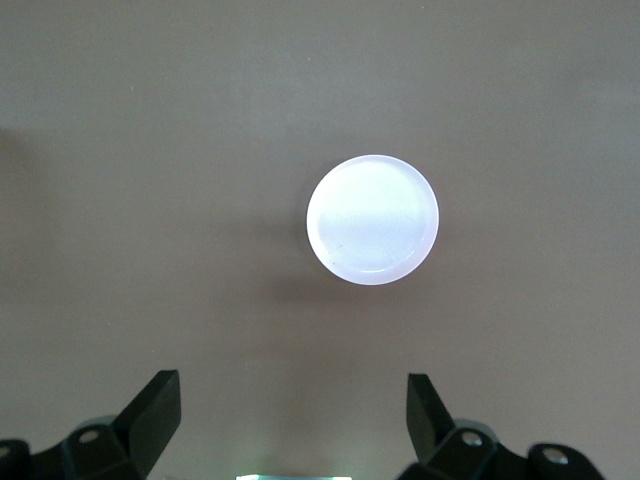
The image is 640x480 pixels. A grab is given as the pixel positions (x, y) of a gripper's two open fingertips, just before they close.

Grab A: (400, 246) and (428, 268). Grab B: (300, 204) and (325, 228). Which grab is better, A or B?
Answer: A

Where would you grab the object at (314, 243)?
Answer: [[295, 216], [330, 216]]

